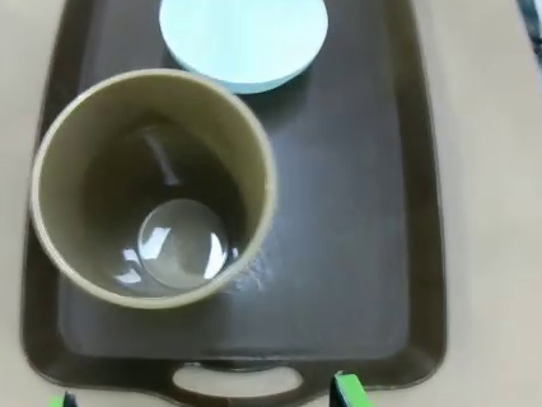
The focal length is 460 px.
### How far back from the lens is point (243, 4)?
I'd say 31.0 cm.

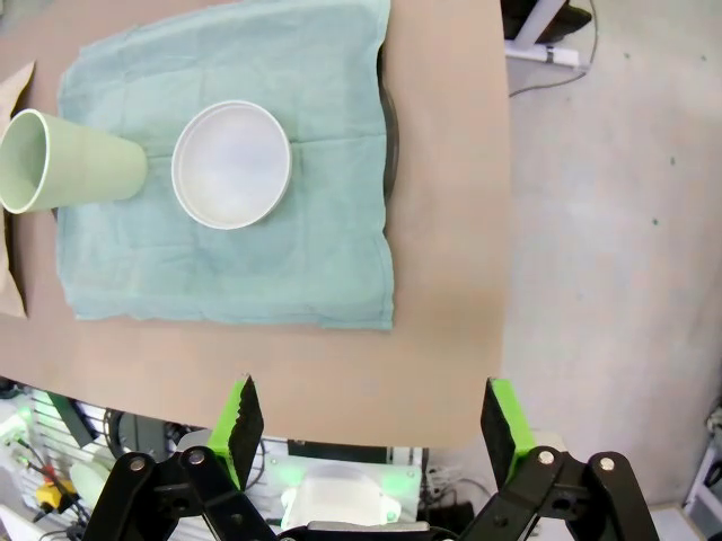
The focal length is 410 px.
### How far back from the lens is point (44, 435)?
I'd say 66.3 cm.

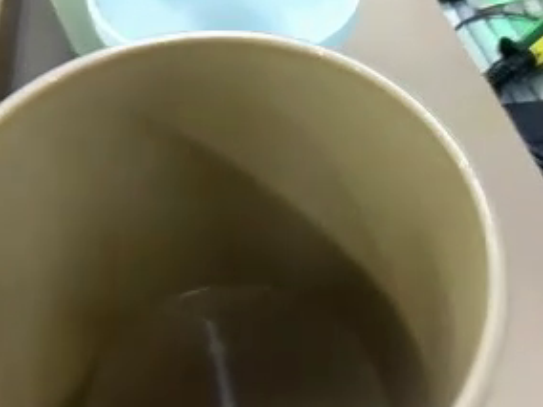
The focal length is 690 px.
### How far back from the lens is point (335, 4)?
I'd say 29.8 cm.

